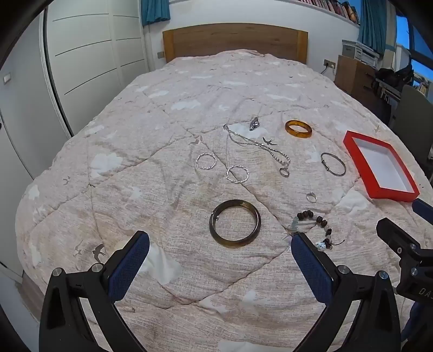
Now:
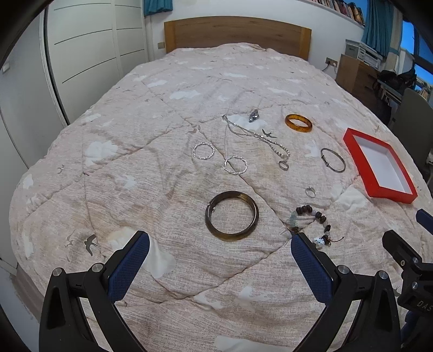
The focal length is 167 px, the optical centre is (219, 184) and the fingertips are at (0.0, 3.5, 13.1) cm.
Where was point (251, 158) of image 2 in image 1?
[252, 167]
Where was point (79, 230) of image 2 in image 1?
[88, 240]
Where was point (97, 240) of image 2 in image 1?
[105, 249]
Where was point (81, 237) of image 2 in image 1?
[89, 246]
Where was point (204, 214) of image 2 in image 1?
[208, 222]
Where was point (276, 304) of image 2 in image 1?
[279, 307]
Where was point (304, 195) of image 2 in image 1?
[305, 201]
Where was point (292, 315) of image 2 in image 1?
[295, 317]
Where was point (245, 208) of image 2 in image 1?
[247, 216]
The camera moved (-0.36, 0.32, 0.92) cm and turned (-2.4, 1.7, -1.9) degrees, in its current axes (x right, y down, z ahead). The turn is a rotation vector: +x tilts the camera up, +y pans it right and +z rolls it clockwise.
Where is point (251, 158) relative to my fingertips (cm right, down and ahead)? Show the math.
In image 1: (252, 167)
Lens distortion: small
With the camera's turn undone = (252, 167) rotated by (2.4, -1.7, 1.9) degrees = (248, 161)
Shift in x = 248 - 251 = -3 px, too small to triangulate
Depth by eye ≈ 29.2 cm
Right of the camera = (x - centre x) · depth / focal length = (251 - 219) · 29.2 / 167 = 5.6 cm
Down from the camera = (y - centre y) · depth / focal length = (158 - 184) · 29.2 / 167 = -4.5 cm
From the fingertips = (right, down, depth) - fingertips = (5.6, -4.5, 29.2) - (0.0, 3.5, 13.1) = (5.6, -8.0, 16.1) cm
Between the fingers? no
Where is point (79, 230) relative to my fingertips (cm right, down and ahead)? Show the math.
In image 1: (88, 240)
Lens distortion: too large to triangulate
Depth by eye ≈ 19.1 cm
Right of the camera ≈ -22.7 cm
Down from the camera ≈ 7.5 cm
From the fingertips = (right, down, depth) - fingertips = (-22.7, 7.5, 19.1) - (0.0, 3.5, 13.1) = (-22.7, 4.0, 6.0) cm
Between the fingers? no
